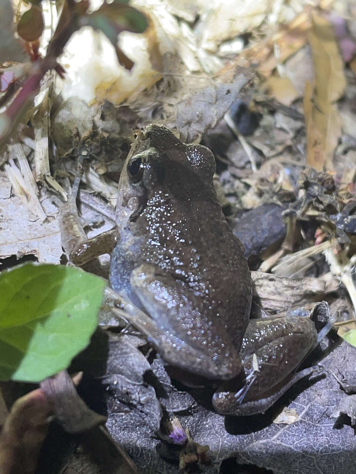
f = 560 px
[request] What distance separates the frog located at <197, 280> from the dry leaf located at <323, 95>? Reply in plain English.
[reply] Best guess: 0.05 metres.
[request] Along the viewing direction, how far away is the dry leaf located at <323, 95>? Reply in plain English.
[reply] About 0.10 metres from the camera.
